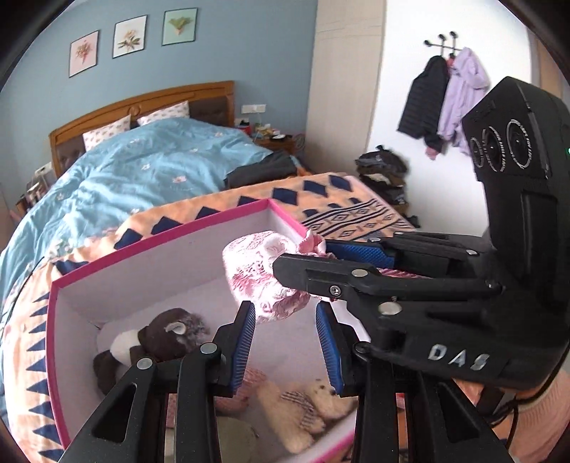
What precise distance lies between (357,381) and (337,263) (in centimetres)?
4.8

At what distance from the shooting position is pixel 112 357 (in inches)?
6.14

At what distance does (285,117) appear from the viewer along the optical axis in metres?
1.798

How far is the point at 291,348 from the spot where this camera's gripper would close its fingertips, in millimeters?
118

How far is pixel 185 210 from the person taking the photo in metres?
0.382

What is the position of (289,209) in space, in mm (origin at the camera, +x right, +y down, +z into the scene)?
(7, -79, 419)

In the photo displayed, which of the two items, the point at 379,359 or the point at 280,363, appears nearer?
the point at 379,359

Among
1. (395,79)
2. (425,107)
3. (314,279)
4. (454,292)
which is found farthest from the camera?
(395,79)

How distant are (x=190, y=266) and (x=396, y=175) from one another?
1.498 metres

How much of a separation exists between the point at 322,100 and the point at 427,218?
1.402 metres

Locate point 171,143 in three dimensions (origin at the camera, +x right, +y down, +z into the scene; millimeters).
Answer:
(-629, -591, 983)

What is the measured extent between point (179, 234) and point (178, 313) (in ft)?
0.271

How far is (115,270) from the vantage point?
18.3 centimetres

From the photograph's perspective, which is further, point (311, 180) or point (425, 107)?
point (425, 107)

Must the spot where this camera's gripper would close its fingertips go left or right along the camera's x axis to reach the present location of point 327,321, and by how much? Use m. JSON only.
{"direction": "right", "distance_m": 0.019}

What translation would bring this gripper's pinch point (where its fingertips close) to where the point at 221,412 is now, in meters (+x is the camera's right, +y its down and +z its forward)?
(-0.054, 0.101, 0.011)

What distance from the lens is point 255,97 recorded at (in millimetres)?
1541

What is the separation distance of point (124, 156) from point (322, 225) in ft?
3.593

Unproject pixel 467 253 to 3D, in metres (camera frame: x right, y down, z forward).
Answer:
(0.095, 0.001, 0.086)

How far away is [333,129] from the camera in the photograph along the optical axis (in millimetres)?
1753

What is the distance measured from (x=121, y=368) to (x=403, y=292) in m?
0.274

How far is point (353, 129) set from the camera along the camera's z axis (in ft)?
5.199

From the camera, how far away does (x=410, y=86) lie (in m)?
0.995

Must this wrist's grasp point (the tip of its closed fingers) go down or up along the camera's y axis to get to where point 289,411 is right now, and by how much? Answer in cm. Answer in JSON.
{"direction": "down", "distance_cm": 10.1}

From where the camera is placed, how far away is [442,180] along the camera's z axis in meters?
1.126

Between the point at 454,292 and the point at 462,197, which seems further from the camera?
the point at 462,197

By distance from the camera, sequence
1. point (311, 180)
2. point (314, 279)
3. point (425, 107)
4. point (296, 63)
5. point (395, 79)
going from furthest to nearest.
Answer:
1. point (296, 63)
2. point (395, 79)
3. point (425, 107)
4. point (311, 180)
5. point (314, 279)
